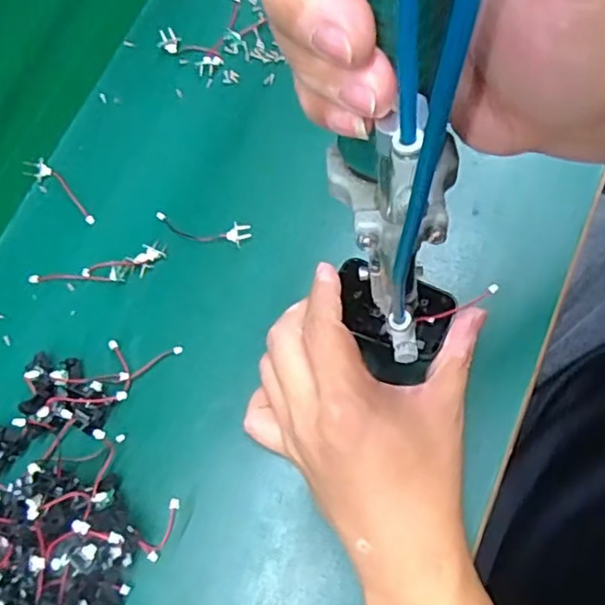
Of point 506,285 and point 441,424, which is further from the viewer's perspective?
point 506,285

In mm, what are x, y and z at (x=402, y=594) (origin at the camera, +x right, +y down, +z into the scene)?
(48, 140, 310)

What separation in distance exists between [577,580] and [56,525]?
10.44 inches

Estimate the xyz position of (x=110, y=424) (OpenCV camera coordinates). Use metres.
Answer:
(-0.113, 0.072, 0.380)

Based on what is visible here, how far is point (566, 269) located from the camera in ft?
1.303

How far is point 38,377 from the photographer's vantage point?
381mm

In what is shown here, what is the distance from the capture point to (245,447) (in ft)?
1.257

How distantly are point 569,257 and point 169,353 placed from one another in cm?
25.3

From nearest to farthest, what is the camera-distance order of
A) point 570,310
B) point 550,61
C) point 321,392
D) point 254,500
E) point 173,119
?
point 550,61 → point 321,392 → point 254,500 → point 173,119 → point 570,310

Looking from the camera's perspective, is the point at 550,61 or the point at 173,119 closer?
the point at 550,61

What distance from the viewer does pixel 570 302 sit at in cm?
53.8

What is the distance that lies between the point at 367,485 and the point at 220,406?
11.7 cm

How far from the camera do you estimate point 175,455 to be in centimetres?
38.1

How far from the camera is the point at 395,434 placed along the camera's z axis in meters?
0.308

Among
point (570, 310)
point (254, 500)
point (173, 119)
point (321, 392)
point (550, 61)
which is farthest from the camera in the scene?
point (570, 310)

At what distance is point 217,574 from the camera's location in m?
0.359

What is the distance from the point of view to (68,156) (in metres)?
0.438

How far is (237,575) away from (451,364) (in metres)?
0.167

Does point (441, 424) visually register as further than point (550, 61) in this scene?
Yes

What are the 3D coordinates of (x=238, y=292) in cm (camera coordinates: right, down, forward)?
(-4.0, -0.6, 41.0)

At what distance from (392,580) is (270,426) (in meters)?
0.102

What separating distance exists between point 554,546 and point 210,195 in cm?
29.4

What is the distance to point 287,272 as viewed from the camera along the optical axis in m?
0.412
